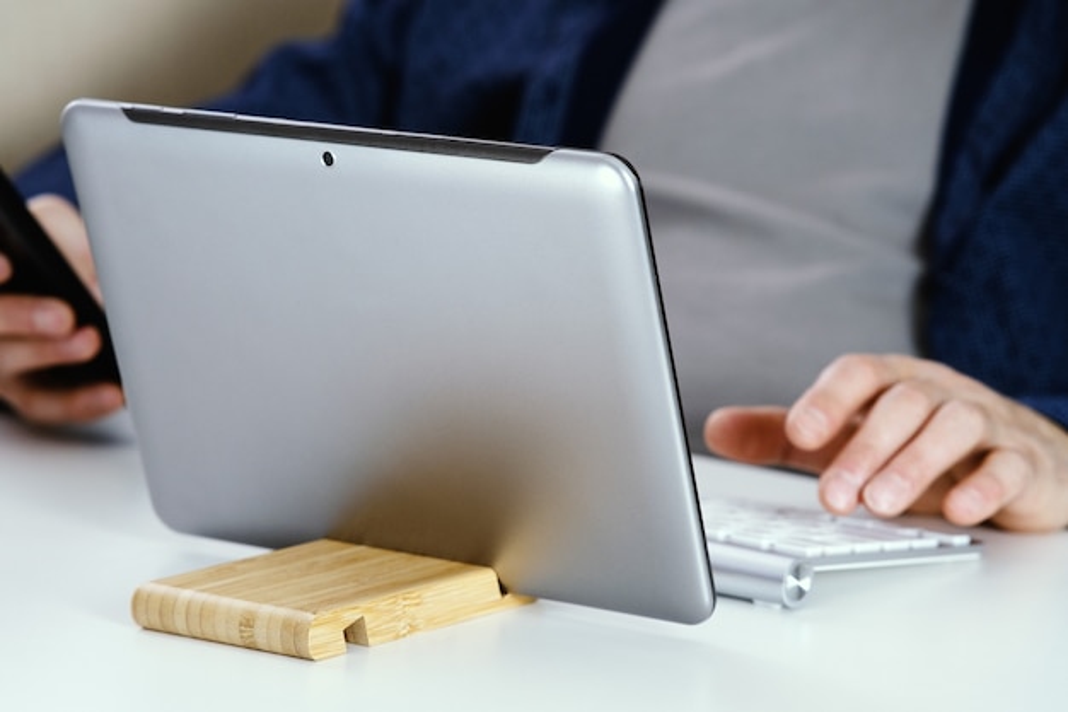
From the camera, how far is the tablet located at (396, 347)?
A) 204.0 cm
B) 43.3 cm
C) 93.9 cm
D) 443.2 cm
C) 93.9 cm
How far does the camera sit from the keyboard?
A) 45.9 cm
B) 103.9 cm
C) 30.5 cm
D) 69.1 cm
B) 103.9 cm
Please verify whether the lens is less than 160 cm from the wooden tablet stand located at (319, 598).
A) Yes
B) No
A) Yes
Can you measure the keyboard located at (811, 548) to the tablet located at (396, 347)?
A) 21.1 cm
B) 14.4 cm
A) 21.1 cm
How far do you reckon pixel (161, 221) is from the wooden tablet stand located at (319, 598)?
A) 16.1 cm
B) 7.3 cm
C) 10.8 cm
A) 16.1 cm
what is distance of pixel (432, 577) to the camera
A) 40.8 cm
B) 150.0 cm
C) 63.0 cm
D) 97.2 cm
D) 97.2 cm
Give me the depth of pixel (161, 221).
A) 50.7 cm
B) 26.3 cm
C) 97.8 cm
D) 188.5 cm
C) 97.8 cm
